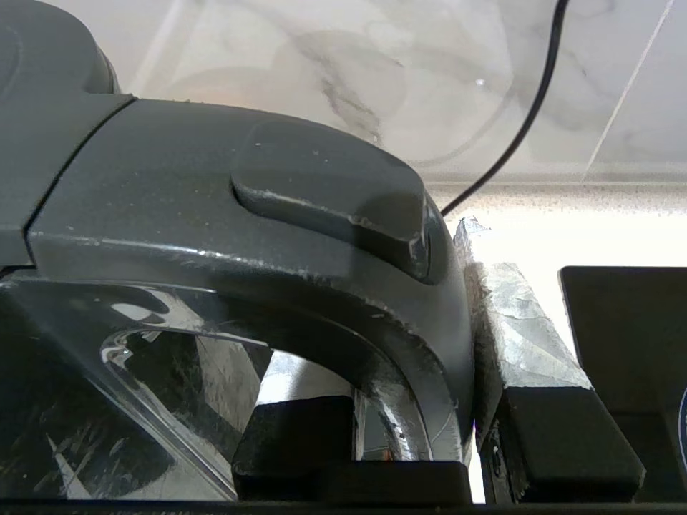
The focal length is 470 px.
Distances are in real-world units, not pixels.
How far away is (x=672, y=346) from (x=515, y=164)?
0.21 m

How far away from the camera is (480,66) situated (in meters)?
0.34

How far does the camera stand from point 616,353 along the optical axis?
38.7cm

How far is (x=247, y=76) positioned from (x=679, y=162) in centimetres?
39.0

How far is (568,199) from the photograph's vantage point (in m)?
0.46

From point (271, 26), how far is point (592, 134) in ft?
0.91

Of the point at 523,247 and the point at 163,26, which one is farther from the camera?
the point at 523,247

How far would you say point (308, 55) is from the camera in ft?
1.13

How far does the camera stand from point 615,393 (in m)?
0.37

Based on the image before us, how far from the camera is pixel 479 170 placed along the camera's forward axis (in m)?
0.43

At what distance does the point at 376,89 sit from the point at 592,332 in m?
0.28

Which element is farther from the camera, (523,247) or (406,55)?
(523,247)

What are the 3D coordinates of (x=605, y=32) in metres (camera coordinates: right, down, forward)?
(0.184, -0.158, 0.317)

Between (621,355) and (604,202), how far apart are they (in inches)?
6.19

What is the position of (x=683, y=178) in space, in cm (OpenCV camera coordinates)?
(32.7, -7.6, 42.7)

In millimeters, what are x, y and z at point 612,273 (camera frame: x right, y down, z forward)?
(259, 16, 432)

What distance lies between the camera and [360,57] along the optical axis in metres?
0.34

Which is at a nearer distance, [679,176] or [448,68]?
[448,68]

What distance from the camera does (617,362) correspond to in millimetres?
382

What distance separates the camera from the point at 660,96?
1.167 ft

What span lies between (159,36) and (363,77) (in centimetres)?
15.0
